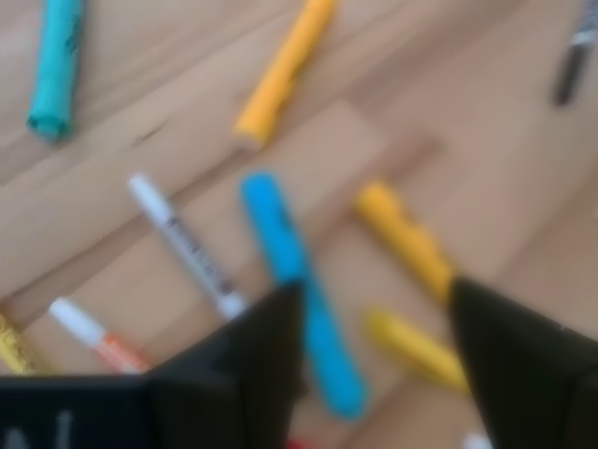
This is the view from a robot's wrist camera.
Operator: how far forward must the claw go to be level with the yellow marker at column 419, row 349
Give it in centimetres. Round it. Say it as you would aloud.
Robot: six centimetres
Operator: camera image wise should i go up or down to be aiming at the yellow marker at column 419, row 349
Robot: down
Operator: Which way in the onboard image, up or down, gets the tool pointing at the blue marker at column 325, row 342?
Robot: down
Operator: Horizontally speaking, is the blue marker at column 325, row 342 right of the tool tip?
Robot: no
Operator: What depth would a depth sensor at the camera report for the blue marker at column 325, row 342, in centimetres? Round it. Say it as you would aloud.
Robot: eighteen centimetres
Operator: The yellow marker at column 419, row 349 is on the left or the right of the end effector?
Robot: right
